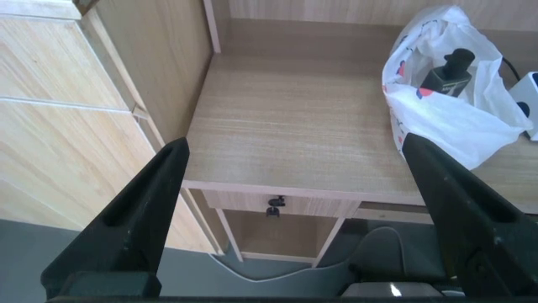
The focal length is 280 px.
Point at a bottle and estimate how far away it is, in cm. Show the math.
Location: (447, 79)
Opposite edges: (442, 66), (466, 84)
Span in the image = sqrt((466 - 442)^2 + (84 - 66)^2) = 30 px
Real span: about 4.9 cm
Depth = focal length * real span / span in the image = 280 * 4.9 / 30 = 45.7 cm
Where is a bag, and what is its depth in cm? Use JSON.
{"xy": [475, 122], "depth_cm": 37.1}
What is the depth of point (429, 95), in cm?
38.4
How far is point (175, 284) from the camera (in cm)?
99.7
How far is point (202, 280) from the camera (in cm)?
100.2
